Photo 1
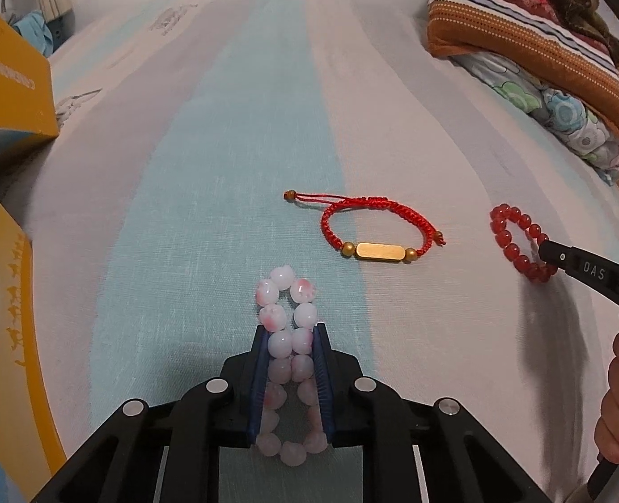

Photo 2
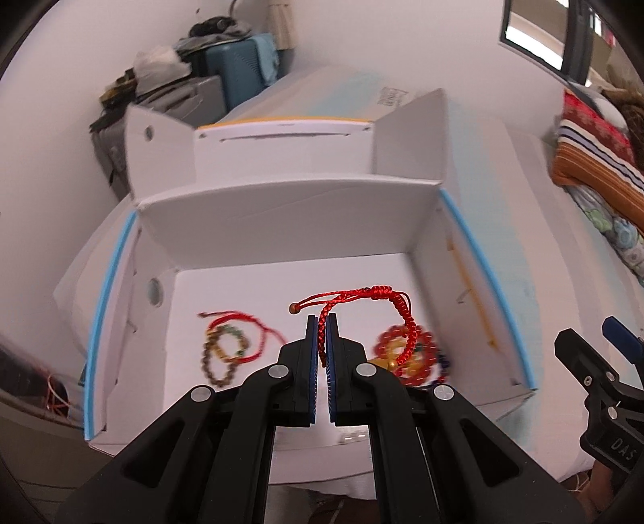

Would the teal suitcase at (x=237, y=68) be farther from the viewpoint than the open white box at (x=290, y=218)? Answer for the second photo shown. yes
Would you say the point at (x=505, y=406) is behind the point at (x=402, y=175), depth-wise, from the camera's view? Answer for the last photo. no
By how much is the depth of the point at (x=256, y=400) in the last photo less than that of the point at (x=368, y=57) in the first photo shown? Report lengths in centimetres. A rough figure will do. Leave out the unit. 35
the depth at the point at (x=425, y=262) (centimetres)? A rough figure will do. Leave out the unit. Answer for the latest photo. 30
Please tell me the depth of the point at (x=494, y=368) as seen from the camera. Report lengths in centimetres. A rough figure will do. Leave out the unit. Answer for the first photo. 13
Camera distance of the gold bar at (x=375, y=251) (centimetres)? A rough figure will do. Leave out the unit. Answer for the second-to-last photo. 16
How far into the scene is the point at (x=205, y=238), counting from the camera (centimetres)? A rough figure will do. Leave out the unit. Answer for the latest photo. 26
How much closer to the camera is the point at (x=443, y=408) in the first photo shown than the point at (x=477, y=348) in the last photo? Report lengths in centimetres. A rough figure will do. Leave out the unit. 13
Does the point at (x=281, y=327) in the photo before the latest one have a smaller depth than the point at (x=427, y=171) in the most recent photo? yes
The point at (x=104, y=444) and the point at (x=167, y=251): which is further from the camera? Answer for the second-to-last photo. point at (x=167, y=251)
